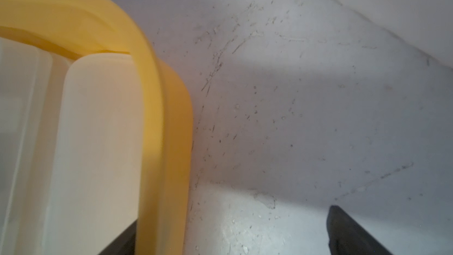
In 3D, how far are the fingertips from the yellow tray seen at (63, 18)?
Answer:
12.9 cm
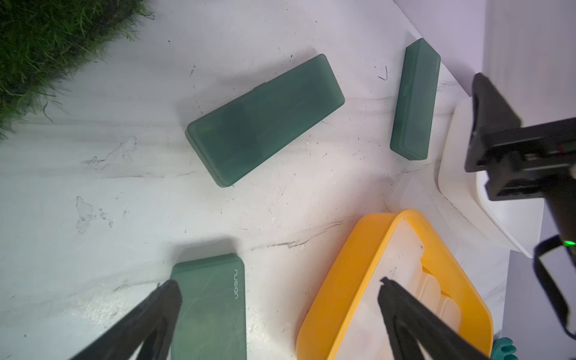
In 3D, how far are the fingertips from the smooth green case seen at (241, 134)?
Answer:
15.5 cm
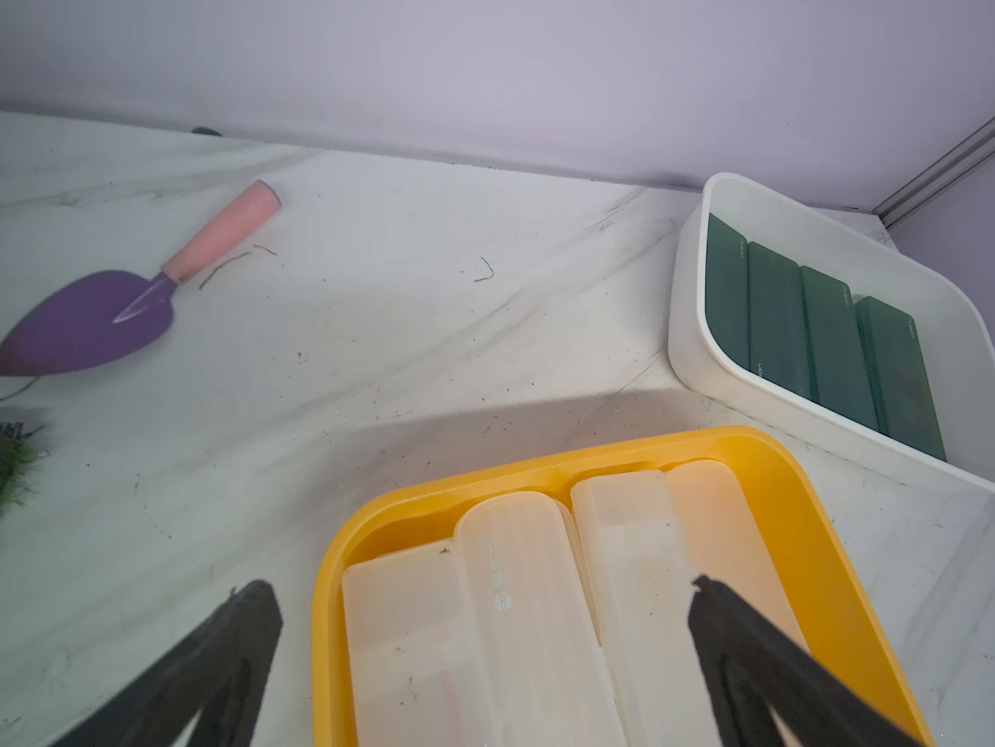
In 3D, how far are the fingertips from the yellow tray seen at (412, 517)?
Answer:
16.6 cm
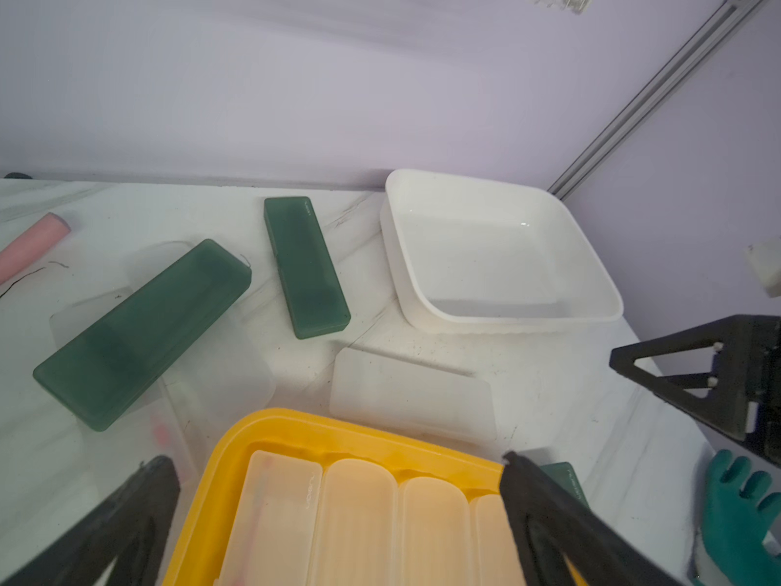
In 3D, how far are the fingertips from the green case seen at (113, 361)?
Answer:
27.9 cm
